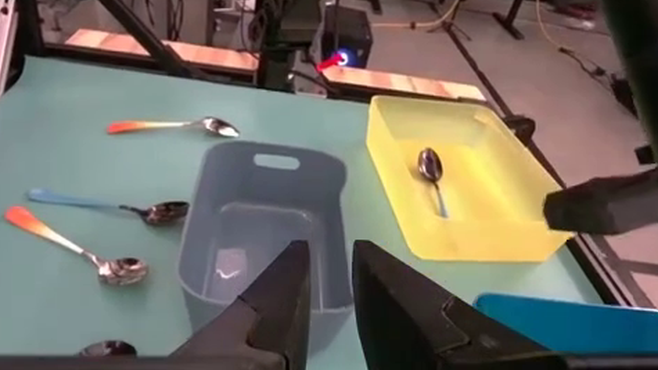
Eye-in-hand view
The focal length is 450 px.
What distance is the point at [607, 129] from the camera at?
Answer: about 3.00 metres
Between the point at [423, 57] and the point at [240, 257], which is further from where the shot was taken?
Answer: the point at [423, 57]
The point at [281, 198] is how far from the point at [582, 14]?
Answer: about 5.35 metres
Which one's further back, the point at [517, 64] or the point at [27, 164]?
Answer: the point at [517, 64]
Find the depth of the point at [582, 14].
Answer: about 4.79 metres
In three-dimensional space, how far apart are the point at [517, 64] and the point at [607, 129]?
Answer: about 0.99 metres
